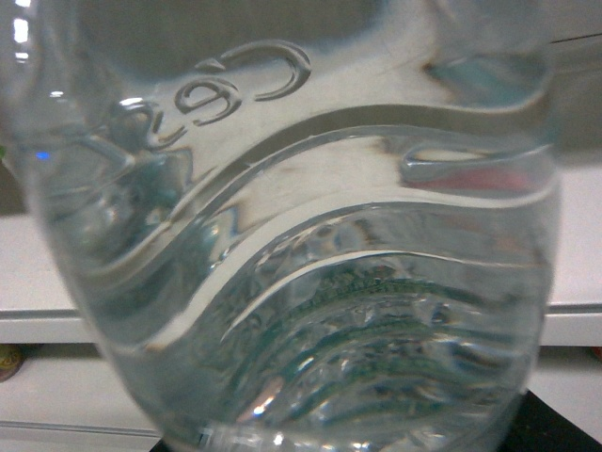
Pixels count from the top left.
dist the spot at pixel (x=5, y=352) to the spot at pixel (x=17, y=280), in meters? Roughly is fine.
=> Just about 0.40 m.
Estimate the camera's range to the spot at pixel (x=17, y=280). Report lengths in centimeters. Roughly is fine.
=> 36 cm or so.
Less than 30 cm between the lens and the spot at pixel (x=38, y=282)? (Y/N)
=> N
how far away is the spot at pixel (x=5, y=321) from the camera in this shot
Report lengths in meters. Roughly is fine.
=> 0.33 m or so.
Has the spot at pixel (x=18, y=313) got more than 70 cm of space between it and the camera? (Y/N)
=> N
